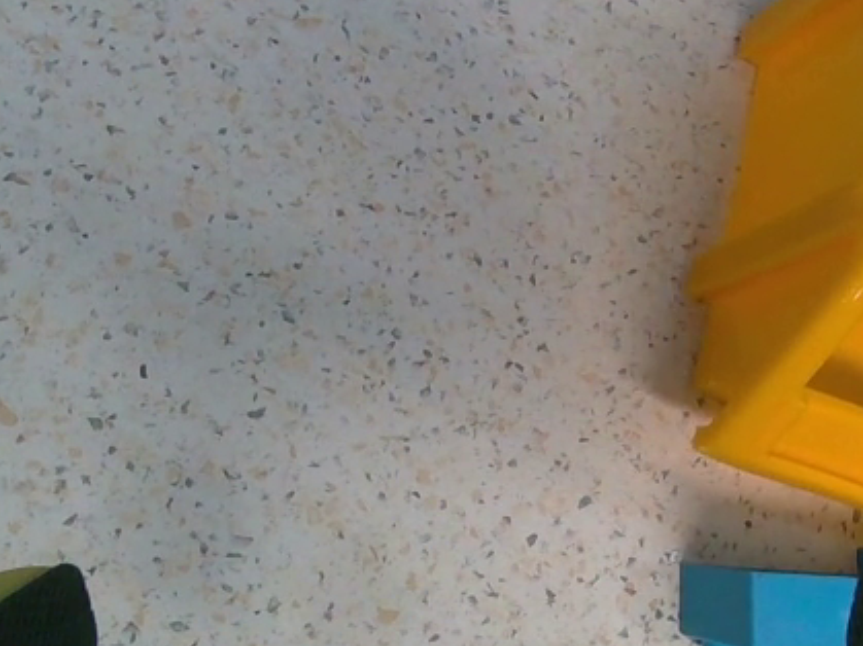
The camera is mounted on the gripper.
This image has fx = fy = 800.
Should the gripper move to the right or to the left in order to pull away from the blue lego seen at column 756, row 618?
Left.
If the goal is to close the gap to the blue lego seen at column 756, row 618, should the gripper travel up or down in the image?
Down.
